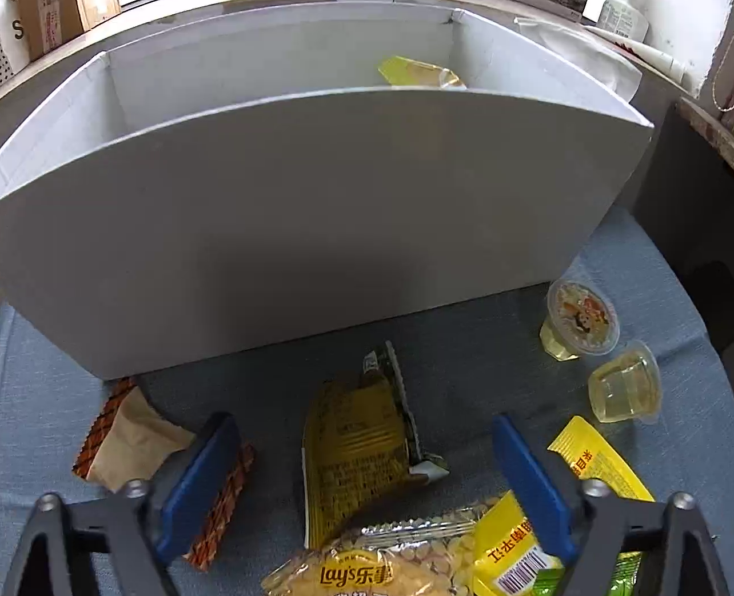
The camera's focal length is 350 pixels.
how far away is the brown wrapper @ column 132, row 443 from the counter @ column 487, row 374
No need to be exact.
Around 17 centimetres, point to point.
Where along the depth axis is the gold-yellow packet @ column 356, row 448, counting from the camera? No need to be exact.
The depth is 11 centimetres.
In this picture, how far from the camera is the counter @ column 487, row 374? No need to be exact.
17 centimetres or so.
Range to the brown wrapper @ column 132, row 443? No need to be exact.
Around 12 centimetres.
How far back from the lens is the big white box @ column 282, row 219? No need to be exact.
About 11 centimetres.
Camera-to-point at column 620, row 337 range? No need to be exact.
Estimated at 18 centimetres.
